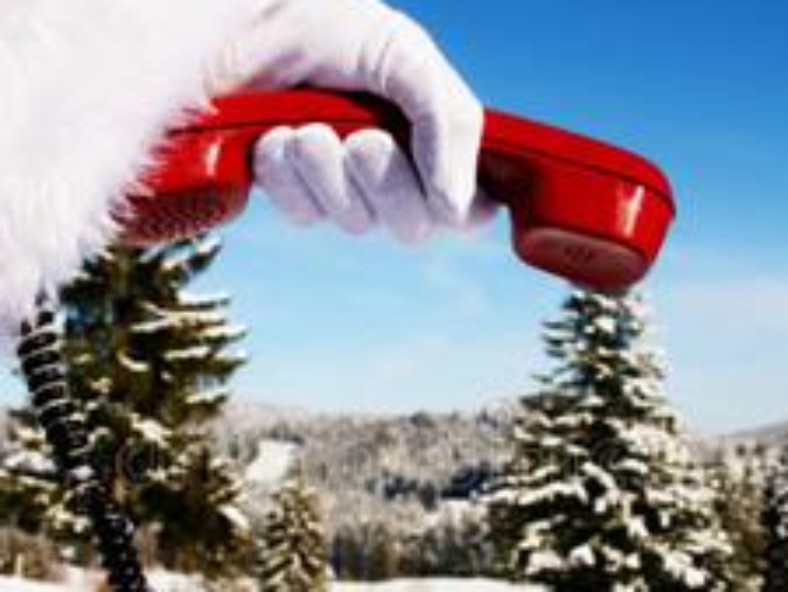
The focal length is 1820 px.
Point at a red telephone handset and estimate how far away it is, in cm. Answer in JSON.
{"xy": [516, 166], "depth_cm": 67.7}
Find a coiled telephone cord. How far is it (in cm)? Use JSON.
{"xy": [106, 530], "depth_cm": 78.4}
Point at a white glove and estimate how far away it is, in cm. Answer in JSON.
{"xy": [369, 155], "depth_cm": 69.3}
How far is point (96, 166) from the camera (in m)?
0.623
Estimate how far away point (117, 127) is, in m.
0.626
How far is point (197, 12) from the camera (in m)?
0.639
